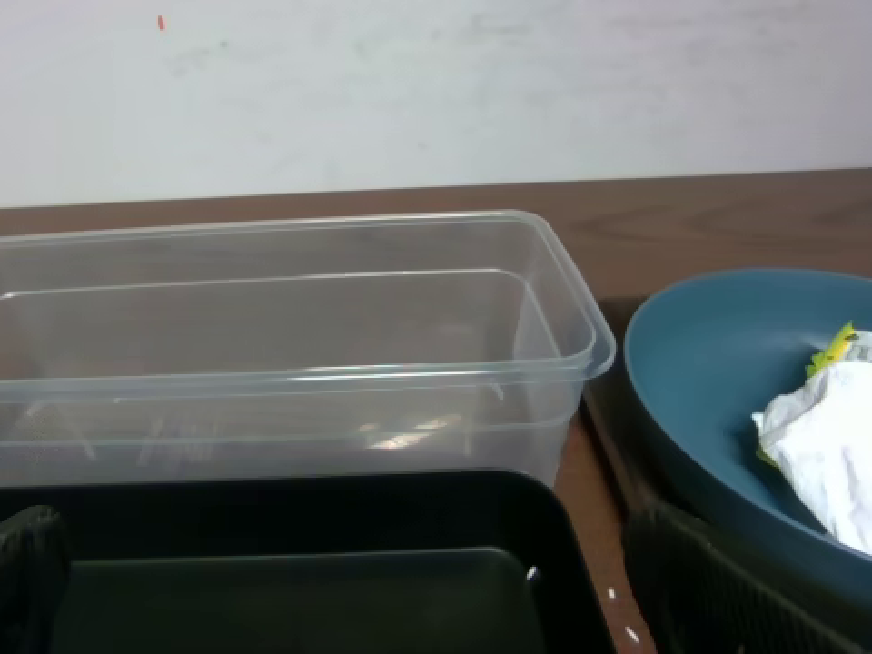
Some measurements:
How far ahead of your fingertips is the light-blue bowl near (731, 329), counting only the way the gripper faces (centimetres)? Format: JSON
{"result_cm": 23.3}
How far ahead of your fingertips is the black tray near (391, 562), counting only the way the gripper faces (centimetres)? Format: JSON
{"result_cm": 11.6}
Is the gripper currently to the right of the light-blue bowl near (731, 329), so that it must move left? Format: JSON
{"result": false}
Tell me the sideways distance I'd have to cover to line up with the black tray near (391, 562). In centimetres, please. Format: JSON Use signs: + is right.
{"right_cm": 1.9}
